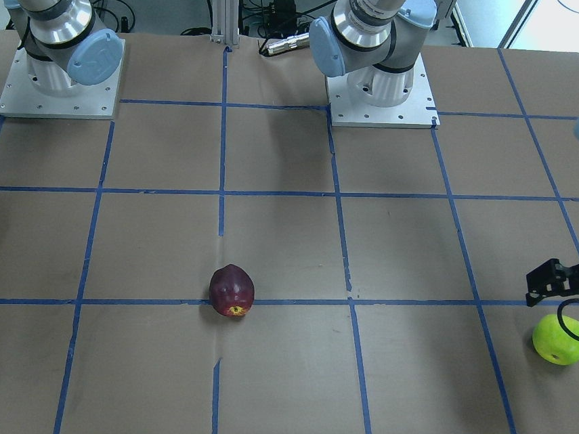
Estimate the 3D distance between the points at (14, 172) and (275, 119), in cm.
57.0
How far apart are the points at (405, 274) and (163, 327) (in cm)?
46.0
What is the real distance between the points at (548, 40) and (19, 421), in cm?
299.0
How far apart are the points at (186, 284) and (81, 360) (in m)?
0.217
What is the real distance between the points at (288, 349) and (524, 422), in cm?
40.2
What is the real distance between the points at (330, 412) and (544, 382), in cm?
37.4
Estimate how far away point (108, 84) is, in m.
1.092
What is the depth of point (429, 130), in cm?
108.4
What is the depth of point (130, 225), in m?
0.924
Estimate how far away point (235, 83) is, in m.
1.129
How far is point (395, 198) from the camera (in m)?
0.986
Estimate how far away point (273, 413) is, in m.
0.765
